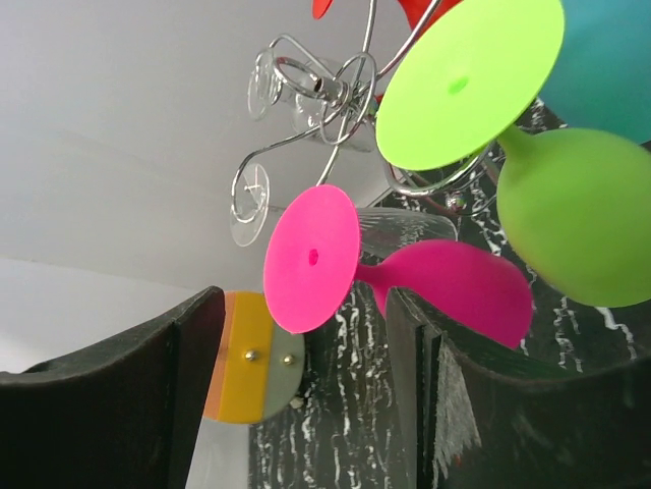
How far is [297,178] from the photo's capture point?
719 millimetres

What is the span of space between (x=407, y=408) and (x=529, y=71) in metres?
0.106

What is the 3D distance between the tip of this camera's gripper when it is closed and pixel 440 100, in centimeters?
8.8

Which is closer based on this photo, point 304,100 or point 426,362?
point 426,362

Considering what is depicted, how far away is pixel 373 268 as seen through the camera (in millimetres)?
231

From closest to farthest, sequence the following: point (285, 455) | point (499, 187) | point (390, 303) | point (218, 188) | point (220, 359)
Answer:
1. point (390, 303)
2. point (499, 187)
3. point (220, 359)
4. point (218, 188)
5. point (285, 455)

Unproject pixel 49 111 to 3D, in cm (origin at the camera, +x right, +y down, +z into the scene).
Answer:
(-39.4, -19.4, 56.3)

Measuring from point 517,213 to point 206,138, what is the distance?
0.542m

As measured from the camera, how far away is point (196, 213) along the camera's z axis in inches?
31.05

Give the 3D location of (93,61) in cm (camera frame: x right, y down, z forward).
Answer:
(-29.8, -23.8, 50.6)

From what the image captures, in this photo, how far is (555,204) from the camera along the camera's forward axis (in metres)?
0.176

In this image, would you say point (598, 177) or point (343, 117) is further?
point (343, 117)

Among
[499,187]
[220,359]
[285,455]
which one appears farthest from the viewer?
[285,455]

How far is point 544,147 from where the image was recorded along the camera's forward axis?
6.71 inches

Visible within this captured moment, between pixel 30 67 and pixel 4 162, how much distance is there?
210 mm

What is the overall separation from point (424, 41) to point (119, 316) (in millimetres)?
953

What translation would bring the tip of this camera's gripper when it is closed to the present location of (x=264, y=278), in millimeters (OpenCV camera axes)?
(-26, 0, 75)

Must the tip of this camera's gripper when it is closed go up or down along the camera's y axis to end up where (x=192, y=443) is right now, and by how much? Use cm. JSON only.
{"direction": "down", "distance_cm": 3.8}

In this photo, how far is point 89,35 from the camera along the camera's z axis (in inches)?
18.84

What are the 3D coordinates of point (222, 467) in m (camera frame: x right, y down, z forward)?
(-0.235, 0.494, 0.898)

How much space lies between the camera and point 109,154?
0.641 m

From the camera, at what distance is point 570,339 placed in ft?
1.317

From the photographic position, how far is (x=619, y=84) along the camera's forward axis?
20.4cm

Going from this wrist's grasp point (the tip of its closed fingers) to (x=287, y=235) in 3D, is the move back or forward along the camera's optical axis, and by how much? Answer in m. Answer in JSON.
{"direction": "forward", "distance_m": 0.070}

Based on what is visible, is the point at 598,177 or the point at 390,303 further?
the point at 598,177

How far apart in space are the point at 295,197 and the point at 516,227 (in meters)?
0.586

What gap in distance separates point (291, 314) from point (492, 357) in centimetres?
12.8
